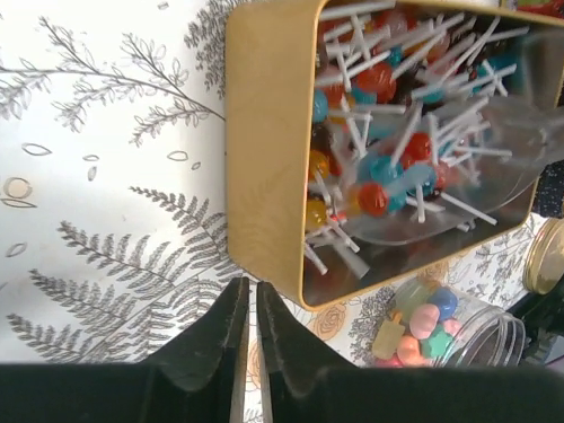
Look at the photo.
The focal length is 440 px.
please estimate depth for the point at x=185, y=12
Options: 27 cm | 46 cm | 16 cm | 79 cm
16 cm
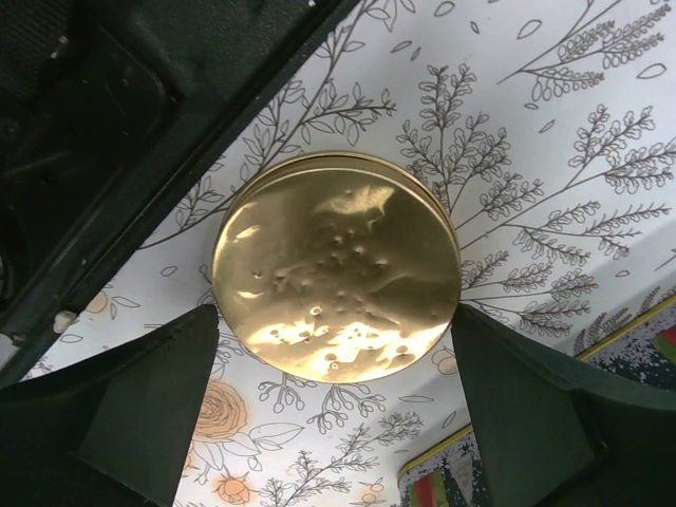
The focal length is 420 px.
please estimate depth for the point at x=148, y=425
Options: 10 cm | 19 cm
10 cm
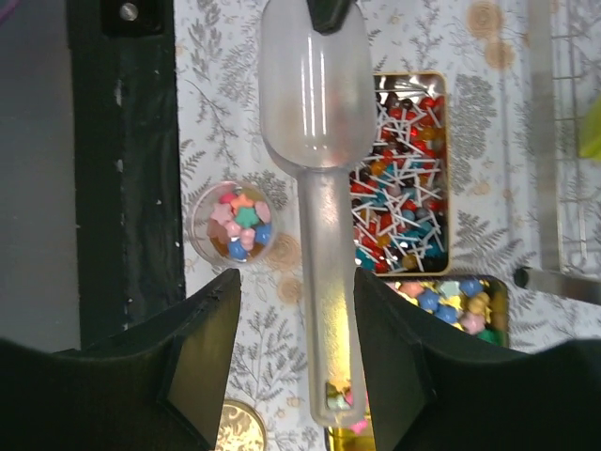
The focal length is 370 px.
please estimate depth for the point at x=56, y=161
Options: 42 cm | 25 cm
42 cm
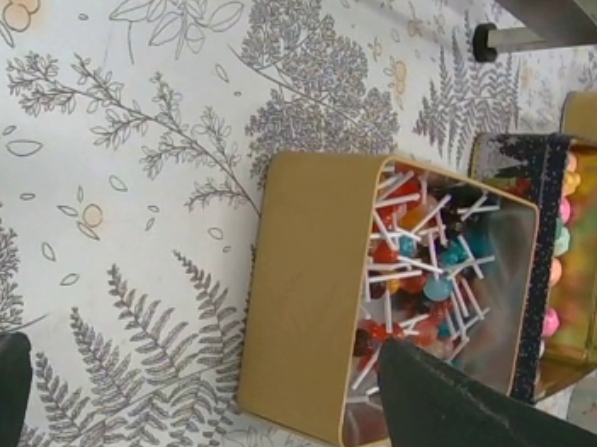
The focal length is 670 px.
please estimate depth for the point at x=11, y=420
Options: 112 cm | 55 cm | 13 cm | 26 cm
13 cm
